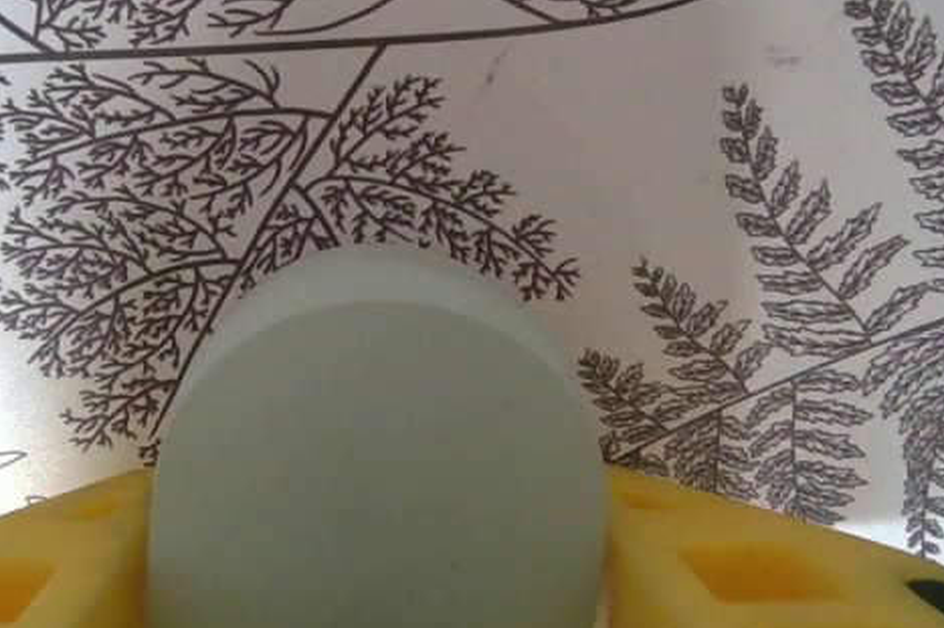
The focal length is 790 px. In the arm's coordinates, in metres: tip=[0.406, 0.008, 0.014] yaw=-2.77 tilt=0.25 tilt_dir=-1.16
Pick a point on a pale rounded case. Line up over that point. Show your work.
Pale rounded case: pixel (374, 485)
Going straight down, the gripper lands at: (369, 501)
Gap right in the image ~ 0.000 m
Gap up in the image ~ 0.015 m
Image right, in the arm's axes = (cos(yaw), sin(yaw)) = (cos(-2.77), sin(-2.77)) = (-0.932, -0.363)
Image up, in the arm's axes = (-sin(yaw), cos(yaw)) = (0.363, -0.932)
Move = gap right * image right + gap up * image up = 0.000 * (-0.932, -0.363) + 0.015 * (0.363, -0.932) = (0.005, -0.014) m
Target = tip + move = (0.406, 0.008) + (0.005, -0.014) = (0.411, -0.006) m
Length of the move = sqrt(0.005**2 + (-0.014)**2) = 0.015 m
Lined up to begin with (within 0.02 m)? 0.015 < 0.02, so yes
